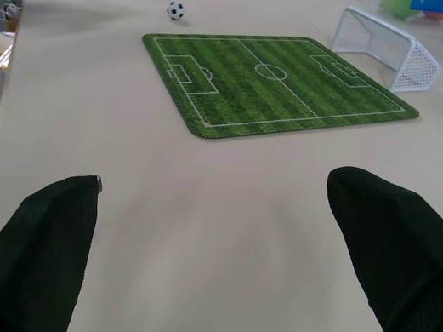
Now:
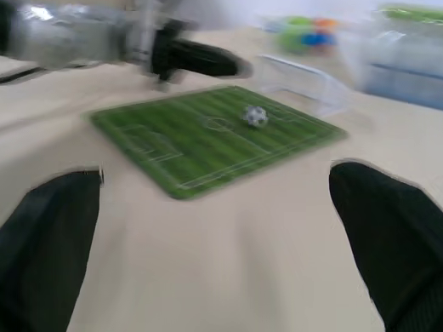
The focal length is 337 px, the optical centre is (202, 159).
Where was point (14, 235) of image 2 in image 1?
on the gripper
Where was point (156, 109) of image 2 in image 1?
[213, 44]
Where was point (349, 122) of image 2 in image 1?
[426, 103]
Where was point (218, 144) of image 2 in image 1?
[264, 92]
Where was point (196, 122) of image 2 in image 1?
[250, 65]
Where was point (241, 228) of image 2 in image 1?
[251, 182]
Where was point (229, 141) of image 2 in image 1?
[277, 92]
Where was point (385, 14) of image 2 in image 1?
out of view
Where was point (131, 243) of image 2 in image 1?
[133, 166]
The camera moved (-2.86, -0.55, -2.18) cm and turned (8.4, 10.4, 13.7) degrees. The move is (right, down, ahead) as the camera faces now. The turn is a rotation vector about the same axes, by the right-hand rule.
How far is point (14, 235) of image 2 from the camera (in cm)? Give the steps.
Same point in image 1: it moves with the camera, so can't triangulate
Estimated depth ≈ 6.2 cm
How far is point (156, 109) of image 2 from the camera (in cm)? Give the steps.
Same point in image 1: (213, 44)
Lens distortion: small
With the camera's turn undone = (213, 44) rotated by (-8.4, -10.4, -13.7) degrees = (131, 103)
Shift in x = 131 − 156 = -25 px
Pixels from centre = 131 − 202 = -71 px
Depth = (focal length × move right − pixels from centre × move ahead) ÷ shift = (337 × (-2.86) − (-71) × (-2.18)) ÷ (-25) = (-963.82 − 154.78) ÷ (-25) = -1118.6 ÷ (-25) = 44.7 cm
